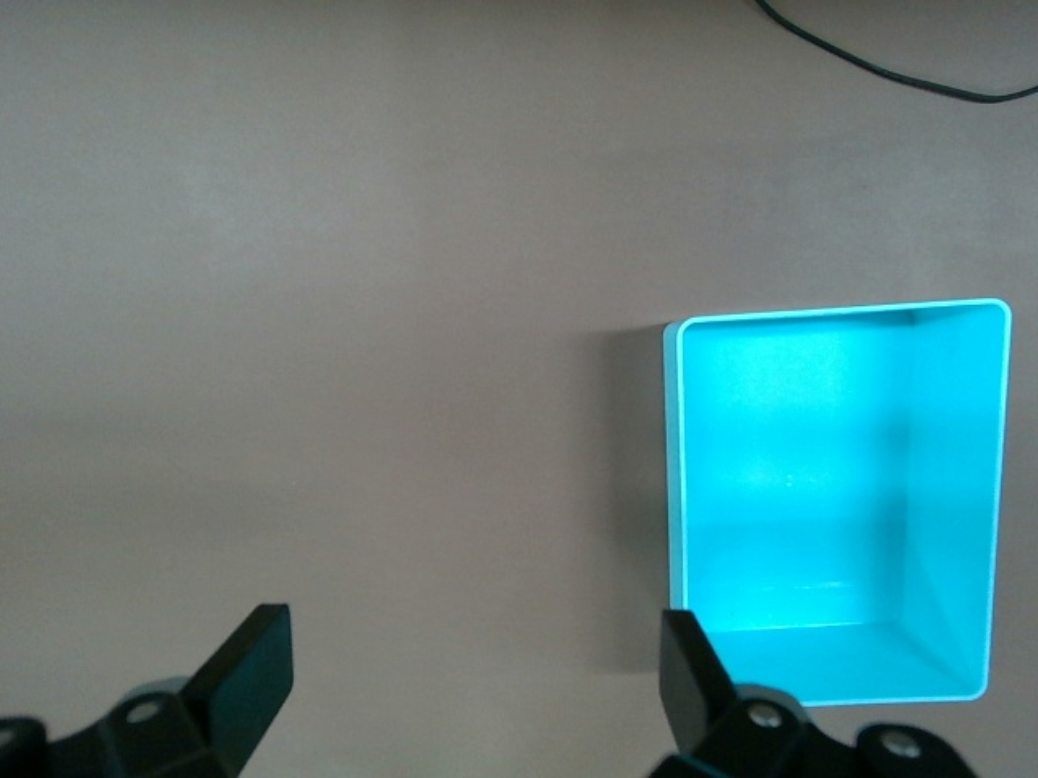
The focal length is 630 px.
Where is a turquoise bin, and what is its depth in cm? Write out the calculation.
Pixel: (834, 433)
Opposite edges: (836, 309), (848, 702)
Size in pixels = √((848 - 836)² + (702 - 309)²) = 393 px
Physical size ≈ 32.3 cm
Distance from the camera = focal length × physical size / size in pixels = 630 × 32.3 / 393 = 51.8 cm
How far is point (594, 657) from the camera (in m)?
0.602
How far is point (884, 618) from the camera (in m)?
0.587
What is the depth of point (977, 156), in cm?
52.3
